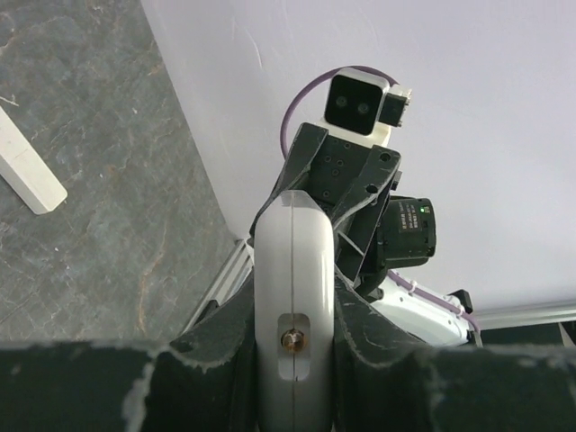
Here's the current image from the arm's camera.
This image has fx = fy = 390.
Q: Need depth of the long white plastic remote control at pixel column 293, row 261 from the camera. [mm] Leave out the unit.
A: 83
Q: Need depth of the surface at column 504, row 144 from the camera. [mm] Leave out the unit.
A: 704
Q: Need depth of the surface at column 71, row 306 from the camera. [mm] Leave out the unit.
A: 434
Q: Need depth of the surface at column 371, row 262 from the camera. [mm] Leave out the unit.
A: 362
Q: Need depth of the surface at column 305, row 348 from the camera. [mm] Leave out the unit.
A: 82
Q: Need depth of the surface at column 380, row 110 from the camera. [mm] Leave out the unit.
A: 296
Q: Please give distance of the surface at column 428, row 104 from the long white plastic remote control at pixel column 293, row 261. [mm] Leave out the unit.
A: 702
